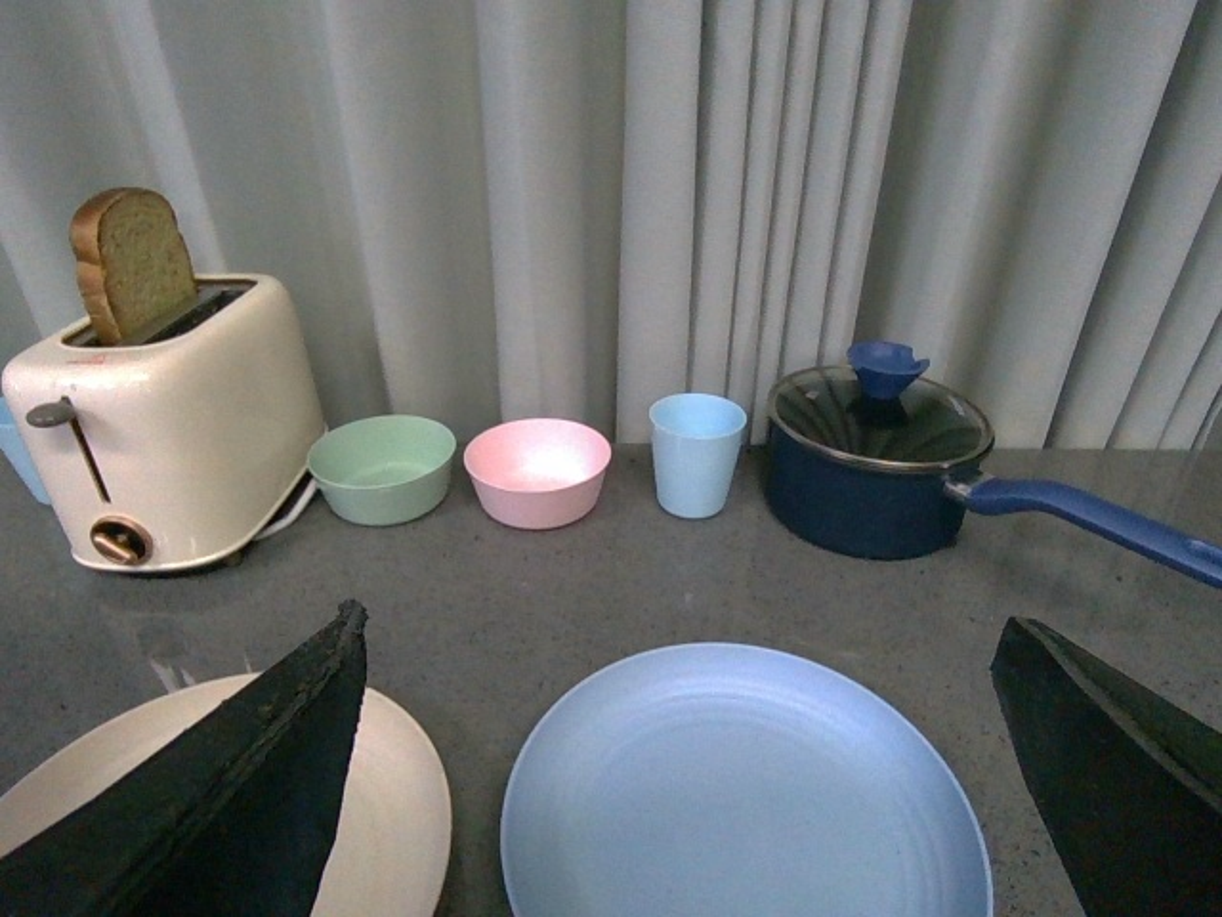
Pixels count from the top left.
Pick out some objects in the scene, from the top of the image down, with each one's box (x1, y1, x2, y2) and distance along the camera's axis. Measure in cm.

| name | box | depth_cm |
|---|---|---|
| bread slice | [69, 187, 197, 346] | 53.0 |
| cream toaster | [2, 275, 325, 573] | 48.4 |
| blue saucepan | [766, 342, 1222, 586] | 52.7 |
| light blue cup | [649, 394, 747, 520] | 56.7 |
| light blue cup | [0, 397, 50, 504] | 56.5 |
| green bowl | [307, 415, 456, 525] | 65.8 |
| pink bowl | [464, 418, 611, 529] | 65.1 |
| light blue plate | [500, 644, 993, 917] | 39.8 |
| beige plate | [0, 674, 451, 917] | 35.3 |

